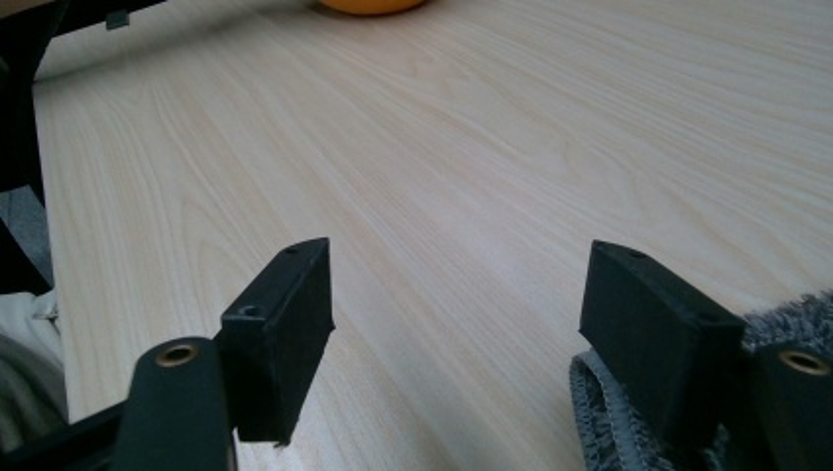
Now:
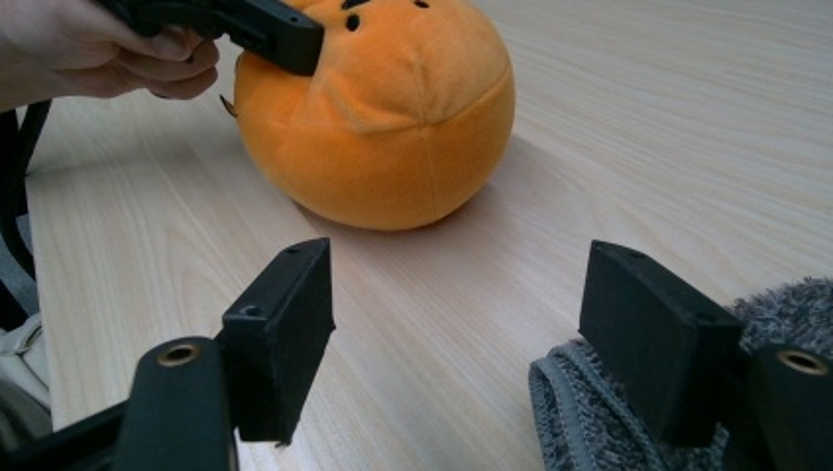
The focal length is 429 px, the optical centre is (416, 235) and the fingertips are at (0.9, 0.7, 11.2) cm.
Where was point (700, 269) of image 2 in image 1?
[755, 259]
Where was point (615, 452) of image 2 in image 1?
[669, 459]
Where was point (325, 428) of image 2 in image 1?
[347, 415]
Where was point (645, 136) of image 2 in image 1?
[693, 112]
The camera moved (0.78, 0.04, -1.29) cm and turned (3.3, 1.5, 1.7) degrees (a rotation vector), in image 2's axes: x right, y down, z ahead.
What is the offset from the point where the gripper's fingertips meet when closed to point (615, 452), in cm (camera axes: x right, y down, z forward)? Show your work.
In image 1: (669, 459)
Lens distortion: small
Corrected for the turn = (669, 459) rotated by (-3.3, -1.5, -1.7) degrees = (669, 480)
Disparity in x = 669 - 615 = 54 px
Pixels from centre = 669 - 416 = 253 px
Depth = (focal length * move right - pixels from centre * move ahead) / disparity = (429 * 0.78 - 253 * (-1.29)) / 54 = (334.62 - (-326.37)) / 54 = 660.99 / 54 = 12.2 cm
Right of the camera = (x - centre x) * depth / focal length = (615 - 416) * 12.2 / 429 = 5.7 cm
Down from the camera = (y - centre y) * depth / focal length = (452 - 235) * 12.2 / 429 = 6.2 cm
From the fingertips = (right, down, depth) - fingertips = (5.7, 6.2, 12.2) - (0.9, 0.7, 11.2) = (4.8, 5.5, 1.0) cm
If I closed now, would that point be between the fingertips? no
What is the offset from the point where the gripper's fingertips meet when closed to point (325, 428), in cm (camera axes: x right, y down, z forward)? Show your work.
In image 1: (347, 415)
Lens distortion: small
Corrected for the turn = (347, 415) rotated by (-3.3, -1.5, -1.7) degrees = (339, 448)
Disparity in y = 448 - 428 = 20 px
Pixels from centre = 448 - 235 = 213 px
Depth = (focal length * move down - pixels from centre * move ahead) / disparity = (429 * 0.04 - 213 * (-1.29)) / 20 = (17.16 - (-274.77)) / 20 = 291.93 / 20 = 14.6 cm
Right of the camera = (x - centre x) * depth / focal length = (325 - 416) * 14.6 / 429 = -3.1 cm
Down from the camera = (y - centre y) * depth / focal length = (428 - 235) * 14.6 / 429 = 6.6 cm
From the fingertips = (right, down, depth) - fingertips = (-3.1, 6.6, 14.6) - (0.9, 0.7, 11.2) = (-4.0, 5.9, 3.4) cm
If I closed now, would that point be between the fingertips? no
